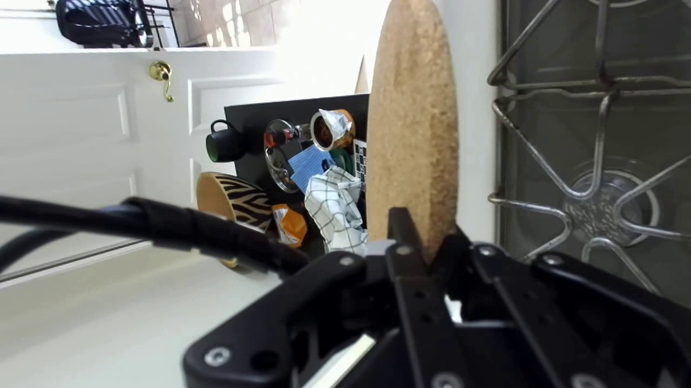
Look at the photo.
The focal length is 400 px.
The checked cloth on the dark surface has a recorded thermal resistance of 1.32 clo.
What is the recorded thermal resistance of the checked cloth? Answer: The recorded thermal resistance of the checked cloth is 1.32 clo.
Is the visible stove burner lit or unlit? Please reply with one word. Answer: Unlit
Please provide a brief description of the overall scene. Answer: The photograph shows an indoor scene viewed sideways, with black gripper parts and a long brown, speckled object in the foreground. A stove with metal grates is on the right, while a dark surface holding a mug, a patterned bowl, a checked cloth and other items lies near the centre. A white door with a gold-coloured handle is visible on the left.
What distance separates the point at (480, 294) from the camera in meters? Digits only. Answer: 0.111
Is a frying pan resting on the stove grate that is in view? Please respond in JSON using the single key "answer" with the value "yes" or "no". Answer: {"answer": "no"}
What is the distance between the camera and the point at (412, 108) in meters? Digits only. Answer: 0.162
